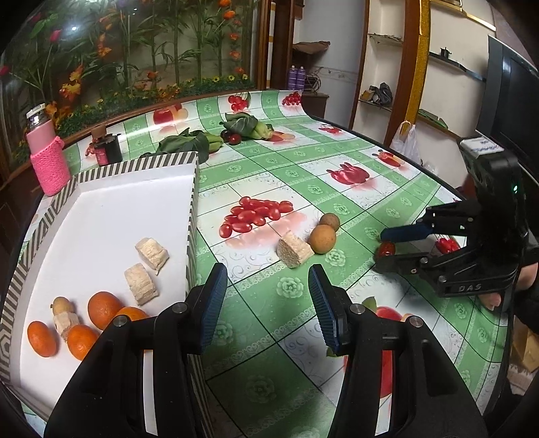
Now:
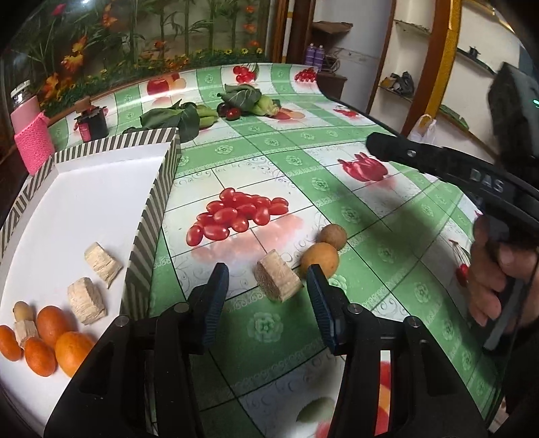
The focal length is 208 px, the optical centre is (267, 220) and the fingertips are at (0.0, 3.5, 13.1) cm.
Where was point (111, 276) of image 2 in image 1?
[161, 263]
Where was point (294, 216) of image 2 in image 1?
[299, 212]
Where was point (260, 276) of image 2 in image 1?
[282, 250]
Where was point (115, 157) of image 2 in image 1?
[140, 177]
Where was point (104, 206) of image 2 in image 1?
[139, 216]
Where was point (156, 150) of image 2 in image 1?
[180, 170]
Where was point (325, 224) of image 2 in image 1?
[322, 215]
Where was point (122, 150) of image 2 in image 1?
[148, 171]
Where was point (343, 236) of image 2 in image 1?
[337, 220]
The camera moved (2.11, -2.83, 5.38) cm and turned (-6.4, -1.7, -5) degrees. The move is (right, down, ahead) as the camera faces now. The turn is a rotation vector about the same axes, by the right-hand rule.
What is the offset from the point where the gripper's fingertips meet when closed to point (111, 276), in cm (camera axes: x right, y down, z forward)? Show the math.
In image 1: (161, 263)
Lens distortion: too large to triangulate
Estimated depth ≈ 11.3 cm
Right of the camera ≈ -11.0 cm
Down from the camera ≈ 4.0 cm
Offset = (right, down, depth) − fingertips = (-11.0, 4.0, 11.3) − (0.0, 3.5, 13.1) = (-11.0, 0.5, -1.8) cm
Between the fingers? no
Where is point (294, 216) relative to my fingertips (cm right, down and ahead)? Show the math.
In image 1: (299, 212)
Lens distortion: small
Without the rotation = (299, 212) rotated by (6.4, 1.7, 5) degrees = (307, 192)
Parallax in y = 192 − 216 = -24 px
Pixels from centre = 192 − 220 = -28 px
Depth = (focal length × move down − pixels from centre × move ahead) / parallax = (208 × (-2.83) − (-28) × 5.38) / (-24) = (-588.64 − (-150.64)) / (-24) = -438 / (-24) = 18.2 cm
Right of the camera = (x − centre x) × depth / focal length = (294 − 267) × 18.2 / 208 = 2.4 cm
Down from the camera = (y − centre y) × depth / focal length = (216 − 220) × 18.2 / 208 = -0.3 cm
Offset = (right, down, depth) − fingertips = (2.4, -0.3, 18.2) − (0.0, 3.5, 13.1) = (2.4, -3.8, 5.1) cm
Between the fingers? no
